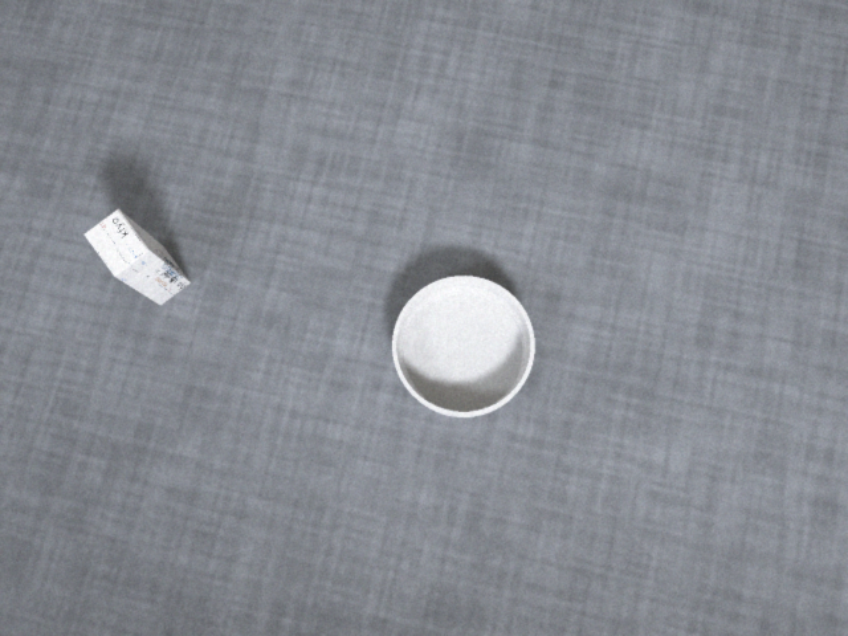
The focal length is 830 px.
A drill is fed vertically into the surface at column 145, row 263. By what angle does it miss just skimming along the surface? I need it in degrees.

1°

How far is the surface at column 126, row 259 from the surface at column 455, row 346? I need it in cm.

16.4cm

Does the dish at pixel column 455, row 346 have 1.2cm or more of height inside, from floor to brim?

yes

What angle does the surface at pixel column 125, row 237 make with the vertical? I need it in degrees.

90°

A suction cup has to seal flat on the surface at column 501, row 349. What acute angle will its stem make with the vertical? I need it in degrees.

0°

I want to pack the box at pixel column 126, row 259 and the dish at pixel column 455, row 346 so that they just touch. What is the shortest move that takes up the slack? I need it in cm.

11.6cm

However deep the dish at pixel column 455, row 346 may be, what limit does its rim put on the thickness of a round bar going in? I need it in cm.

6.5cm

